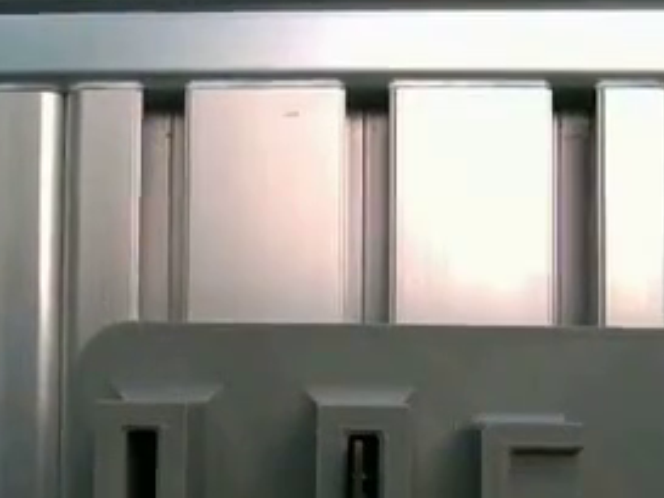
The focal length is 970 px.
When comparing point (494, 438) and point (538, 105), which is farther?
point (538, 105)

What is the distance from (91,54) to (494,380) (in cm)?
9.9

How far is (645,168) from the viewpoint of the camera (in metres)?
0.191

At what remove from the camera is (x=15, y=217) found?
0.611ft

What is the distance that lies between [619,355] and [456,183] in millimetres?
44

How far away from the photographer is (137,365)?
17.7 centimetres

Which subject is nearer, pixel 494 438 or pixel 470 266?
pixel 494 438

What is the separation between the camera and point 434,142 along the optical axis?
0.189 meters

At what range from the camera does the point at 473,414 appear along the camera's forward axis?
0.177 m

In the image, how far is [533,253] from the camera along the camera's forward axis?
0.613 ft

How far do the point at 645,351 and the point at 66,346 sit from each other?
0.108 meters

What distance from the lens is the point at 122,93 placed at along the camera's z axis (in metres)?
0.190

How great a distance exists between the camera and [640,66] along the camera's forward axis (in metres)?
0.193

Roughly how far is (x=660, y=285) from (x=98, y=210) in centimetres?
10.8

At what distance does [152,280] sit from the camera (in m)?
0.187

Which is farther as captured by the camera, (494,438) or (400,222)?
(400,222)

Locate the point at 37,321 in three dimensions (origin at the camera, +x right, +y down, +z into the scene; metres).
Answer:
(-0.057, 0.014, 0.182)

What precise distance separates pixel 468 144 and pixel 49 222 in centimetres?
8.2

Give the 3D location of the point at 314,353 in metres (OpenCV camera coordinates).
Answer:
(-0.003, 0.019, 0.178)

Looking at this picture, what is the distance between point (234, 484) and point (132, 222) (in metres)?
0.054

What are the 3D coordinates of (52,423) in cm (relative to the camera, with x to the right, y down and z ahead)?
(-5.3, 3.3, 17.9)
